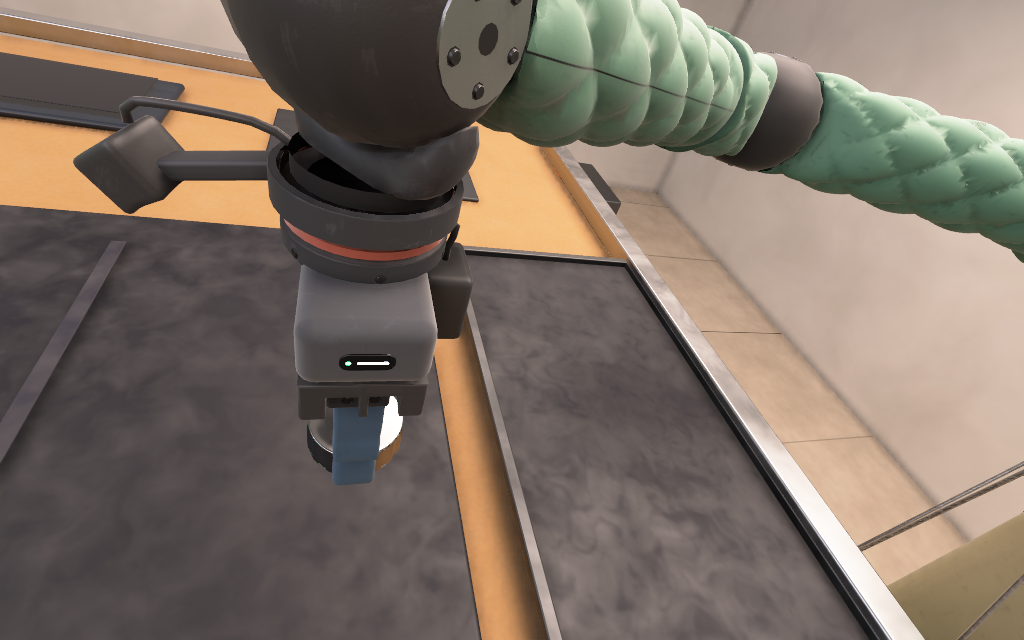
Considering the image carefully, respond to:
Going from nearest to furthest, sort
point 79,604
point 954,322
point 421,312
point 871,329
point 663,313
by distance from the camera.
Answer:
point 421,312 → point 79,604 → point 663,313 → point 954,322 → point 871,329

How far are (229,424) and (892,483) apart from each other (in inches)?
86.54

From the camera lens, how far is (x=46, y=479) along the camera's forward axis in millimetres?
367

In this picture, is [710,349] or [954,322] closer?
[710,349]

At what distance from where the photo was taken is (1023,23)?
1.573 m

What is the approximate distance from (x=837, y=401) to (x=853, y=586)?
196.5 cm

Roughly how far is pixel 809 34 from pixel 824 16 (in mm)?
85

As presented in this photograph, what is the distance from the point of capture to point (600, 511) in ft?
1.513

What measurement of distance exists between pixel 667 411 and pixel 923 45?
7.169 ft

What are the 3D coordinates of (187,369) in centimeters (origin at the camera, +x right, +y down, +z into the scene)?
(-31.2, 4.8, 46.8)

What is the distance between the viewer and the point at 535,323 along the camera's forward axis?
0.648 metres

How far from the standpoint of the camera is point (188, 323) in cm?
50.9

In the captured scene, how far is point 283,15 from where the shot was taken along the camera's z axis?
0.114m

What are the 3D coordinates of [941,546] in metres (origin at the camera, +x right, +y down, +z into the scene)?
(1.433, 0.756, 1.625)

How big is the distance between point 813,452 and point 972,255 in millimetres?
865

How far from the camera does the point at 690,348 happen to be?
2.178 ft

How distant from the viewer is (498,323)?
0.628 meters

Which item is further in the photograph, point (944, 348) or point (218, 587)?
point (944, 348)

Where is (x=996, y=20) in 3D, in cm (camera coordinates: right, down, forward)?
(163.0, -100.8, 163.9)

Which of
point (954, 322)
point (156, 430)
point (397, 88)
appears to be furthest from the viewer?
point (954, 322)

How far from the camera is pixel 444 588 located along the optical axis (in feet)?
1.250

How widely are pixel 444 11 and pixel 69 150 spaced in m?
0.864

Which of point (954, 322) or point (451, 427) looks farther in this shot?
point (954, 322)
